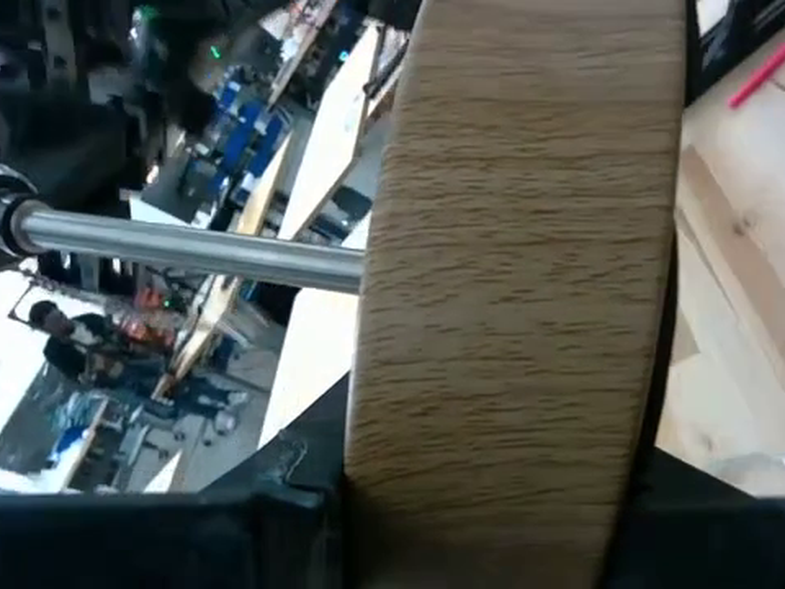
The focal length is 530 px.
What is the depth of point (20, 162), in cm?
23.7
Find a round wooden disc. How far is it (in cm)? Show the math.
Position in the image: (522, 223)
Opposite edges: (364, 274), (660, 308)
Size in pixels = sqrt((660 - 364)^2 + (308 - 274)^2) = 298 px
Physical size ≈ 3.3 cm
Distance = focal length * physical size / size in pixels = 530 * 3.3 / 298 = 5.9 cm
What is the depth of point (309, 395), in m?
1.363
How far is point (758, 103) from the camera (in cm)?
58.7
